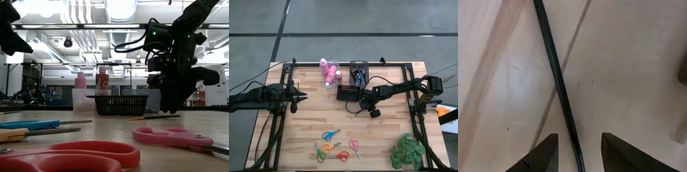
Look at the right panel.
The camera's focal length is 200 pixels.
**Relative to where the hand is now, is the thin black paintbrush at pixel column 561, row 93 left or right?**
Left.

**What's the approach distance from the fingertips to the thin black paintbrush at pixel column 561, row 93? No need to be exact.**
0.02 metres.

